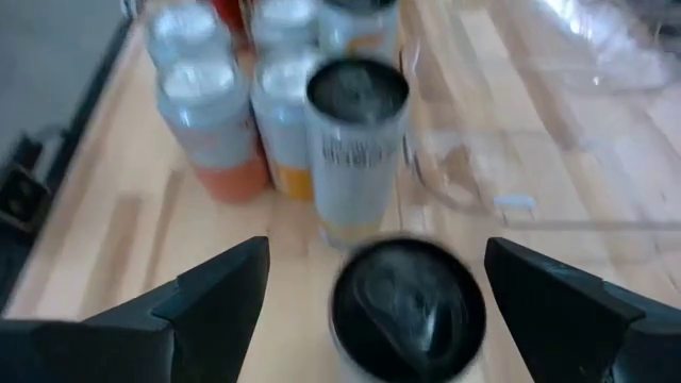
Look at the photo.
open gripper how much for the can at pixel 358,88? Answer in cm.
5.0cm.
